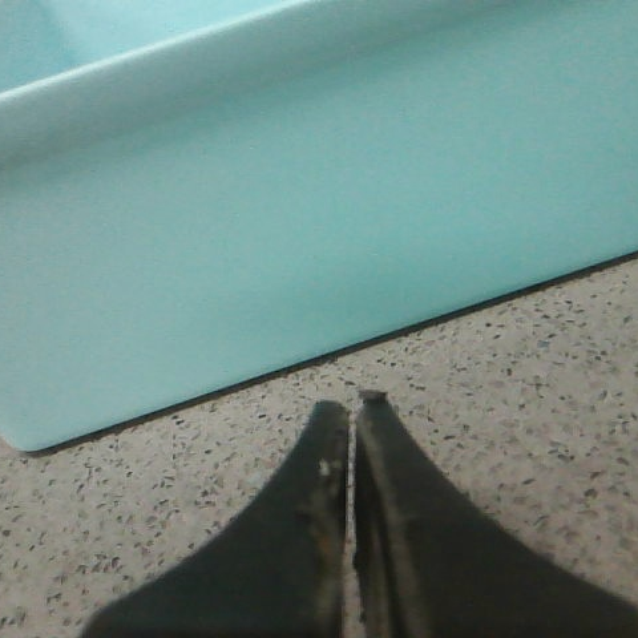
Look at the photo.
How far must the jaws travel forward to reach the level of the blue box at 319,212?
6.9 centimeters.
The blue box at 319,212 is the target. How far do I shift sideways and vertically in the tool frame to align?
0.6 centimeters left; 3.2 centimeters up.
